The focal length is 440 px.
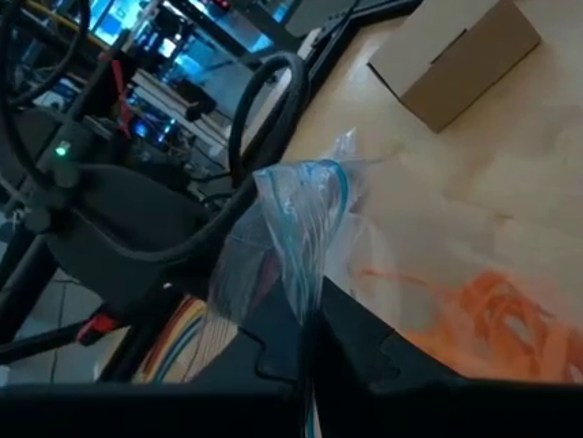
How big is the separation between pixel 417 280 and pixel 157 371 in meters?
0.394

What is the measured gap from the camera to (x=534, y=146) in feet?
1.025

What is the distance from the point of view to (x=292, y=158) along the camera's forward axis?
59.7 centimetres

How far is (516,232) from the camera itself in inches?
11.31

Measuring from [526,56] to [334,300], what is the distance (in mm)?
357

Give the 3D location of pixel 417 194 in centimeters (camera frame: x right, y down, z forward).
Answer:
(10.3, -2.0, 37.4)

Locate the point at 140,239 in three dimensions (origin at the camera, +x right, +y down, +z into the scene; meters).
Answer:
(-0.076, 0.010, 0.217)

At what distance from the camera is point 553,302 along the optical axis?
0.248 meters

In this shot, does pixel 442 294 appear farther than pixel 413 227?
No

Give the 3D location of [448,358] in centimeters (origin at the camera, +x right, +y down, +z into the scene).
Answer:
(9.5, 8.5, 27.7)

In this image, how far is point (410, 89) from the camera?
1.204 feet

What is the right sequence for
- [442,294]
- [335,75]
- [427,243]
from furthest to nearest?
1. [335,75]
2. [427,243]
3. [442,294]

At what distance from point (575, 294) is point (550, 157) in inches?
3.87

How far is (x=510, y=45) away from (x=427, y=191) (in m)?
0.128

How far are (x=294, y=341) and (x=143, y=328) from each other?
0.612 m

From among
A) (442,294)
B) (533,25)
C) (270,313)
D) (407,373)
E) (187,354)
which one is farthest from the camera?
(187,354)

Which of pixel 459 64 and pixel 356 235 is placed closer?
pixel 459 64

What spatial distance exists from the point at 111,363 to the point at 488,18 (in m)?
0.650

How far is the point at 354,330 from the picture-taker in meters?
0.074

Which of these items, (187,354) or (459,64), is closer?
(459,64)

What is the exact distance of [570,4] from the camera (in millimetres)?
357

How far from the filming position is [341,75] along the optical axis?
612 millimetres

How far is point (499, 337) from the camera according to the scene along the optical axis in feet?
0.852
